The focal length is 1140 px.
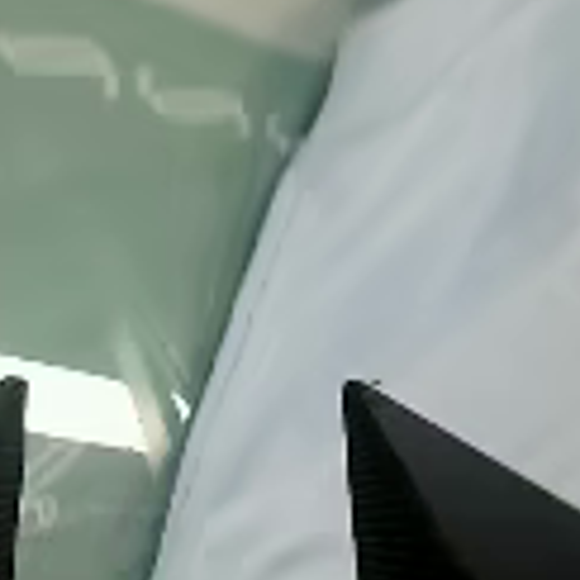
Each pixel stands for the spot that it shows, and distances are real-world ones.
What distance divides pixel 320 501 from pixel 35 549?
0.282ft

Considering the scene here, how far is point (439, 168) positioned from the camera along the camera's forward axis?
28.4 centimetres

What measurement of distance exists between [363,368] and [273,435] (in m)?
0.030

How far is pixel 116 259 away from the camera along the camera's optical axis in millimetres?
258

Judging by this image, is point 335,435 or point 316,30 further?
point 335,435

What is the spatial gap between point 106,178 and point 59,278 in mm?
26

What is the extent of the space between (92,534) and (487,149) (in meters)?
0.145

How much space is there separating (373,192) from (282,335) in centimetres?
4.3

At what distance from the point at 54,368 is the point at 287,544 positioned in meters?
0.110

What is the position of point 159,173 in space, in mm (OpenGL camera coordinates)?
(-29, 26, -250)

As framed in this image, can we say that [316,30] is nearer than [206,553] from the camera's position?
Yes

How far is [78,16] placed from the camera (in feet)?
0.722

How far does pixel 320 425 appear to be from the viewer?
0.319m

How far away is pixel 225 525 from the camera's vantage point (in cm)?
32.6

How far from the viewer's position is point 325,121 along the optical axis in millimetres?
260

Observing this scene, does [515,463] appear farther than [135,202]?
Yes

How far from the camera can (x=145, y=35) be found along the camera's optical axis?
8.95 inches

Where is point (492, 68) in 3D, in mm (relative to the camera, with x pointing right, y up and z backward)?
(48, 53, -273)

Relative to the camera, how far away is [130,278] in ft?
0.862

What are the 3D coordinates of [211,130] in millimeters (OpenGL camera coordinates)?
(-17, 35, -250)

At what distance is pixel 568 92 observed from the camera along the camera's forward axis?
28.9cm
